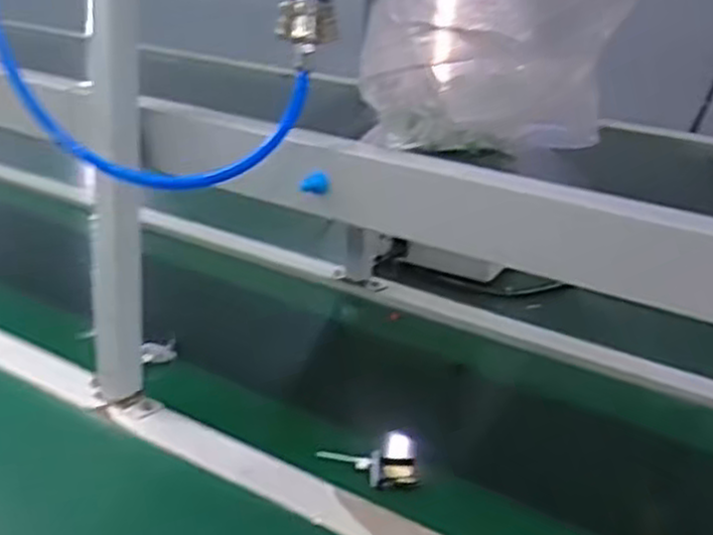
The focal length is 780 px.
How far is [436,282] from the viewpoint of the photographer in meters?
1.204

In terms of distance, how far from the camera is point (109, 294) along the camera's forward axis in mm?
783

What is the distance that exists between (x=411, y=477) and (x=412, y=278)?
1.688ft

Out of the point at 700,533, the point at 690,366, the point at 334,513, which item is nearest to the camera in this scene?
the point at 334,513

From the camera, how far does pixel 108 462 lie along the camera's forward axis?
2.472 ft

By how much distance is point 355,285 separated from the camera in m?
1.186

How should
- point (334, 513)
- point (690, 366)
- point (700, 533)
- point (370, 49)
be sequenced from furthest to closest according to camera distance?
1. point (700, 533)
2. point (690, 366)
3. point (370, 49)
4. point (334, 513)

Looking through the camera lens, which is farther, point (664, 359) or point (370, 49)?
point (664, 359)

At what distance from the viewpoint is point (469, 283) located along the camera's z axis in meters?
1.185

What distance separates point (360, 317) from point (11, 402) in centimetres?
52.5

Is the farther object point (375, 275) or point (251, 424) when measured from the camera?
point (375, 275)

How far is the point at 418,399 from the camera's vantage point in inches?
47.40

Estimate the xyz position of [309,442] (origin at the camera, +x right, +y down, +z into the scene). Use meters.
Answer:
(-0.046, 0.173, 0.775)

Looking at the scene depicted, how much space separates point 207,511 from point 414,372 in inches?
21.57

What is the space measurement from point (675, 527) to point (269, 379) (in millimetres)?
647

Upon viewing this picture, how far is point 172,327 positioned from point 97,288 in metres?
0.429

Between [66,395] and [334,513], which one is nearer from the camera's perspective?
[334,513]

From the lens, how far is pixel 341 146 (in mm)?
660

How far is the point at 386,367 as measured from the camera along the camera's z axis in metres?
1.211

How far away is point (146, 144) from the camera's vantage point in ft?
2.445

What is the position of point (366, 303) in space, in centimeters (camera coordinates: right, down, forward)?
(1.5, 5.6, 119.7)

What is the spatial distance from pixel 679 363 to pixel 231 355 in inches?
26.07

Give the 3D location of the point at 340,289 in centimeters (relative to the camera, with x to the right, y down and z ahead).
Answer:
(-2.4, 3.4, 119.0)
